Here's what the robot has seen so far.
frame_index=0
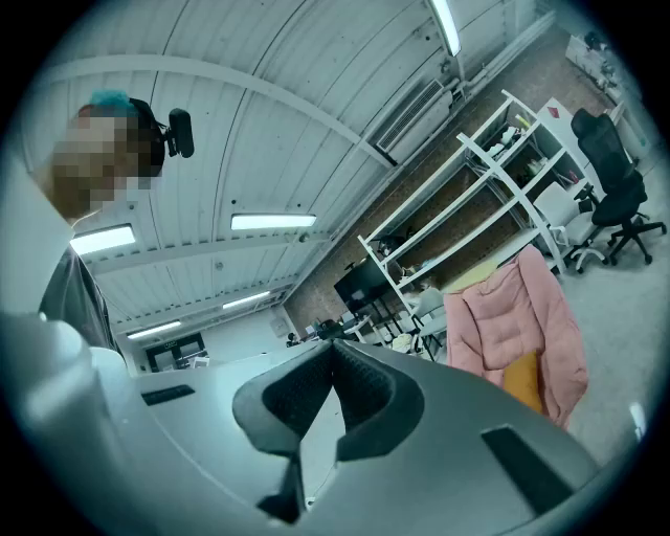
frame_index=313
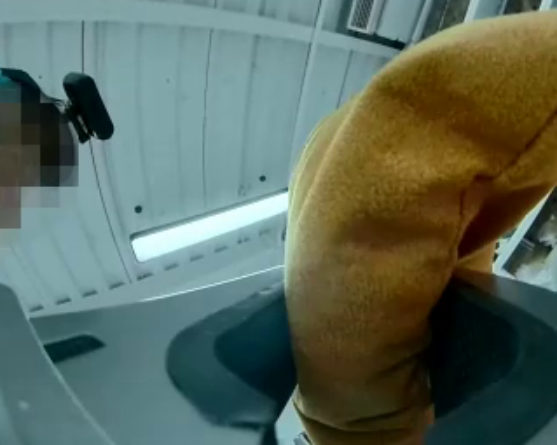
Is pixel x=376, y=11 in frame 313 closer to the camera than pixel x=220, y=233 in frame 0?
Yes.
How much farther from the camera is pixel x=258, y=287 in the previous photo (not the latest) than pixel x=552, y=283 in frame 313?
3.11 m.
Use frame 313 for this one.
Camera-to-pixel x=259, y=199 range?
About 2.10 m.
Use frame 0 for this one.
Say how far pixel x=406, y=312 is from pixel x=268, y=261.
About 3.17 m.
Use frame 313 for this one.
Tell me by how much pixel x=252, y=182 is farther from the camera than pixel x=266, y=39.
About 0.84 m.
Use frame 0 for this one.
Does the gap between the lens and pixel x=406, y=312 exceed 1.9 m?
Yes.
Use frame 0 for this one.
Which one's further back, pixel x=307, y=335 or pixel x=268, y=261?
Pixel x=307, y=335.
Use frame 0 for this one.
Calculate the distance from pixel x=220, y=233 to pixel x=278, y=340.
About 4.28 m.
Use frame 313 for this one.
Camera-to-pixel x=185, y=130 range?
About 1.83 m.
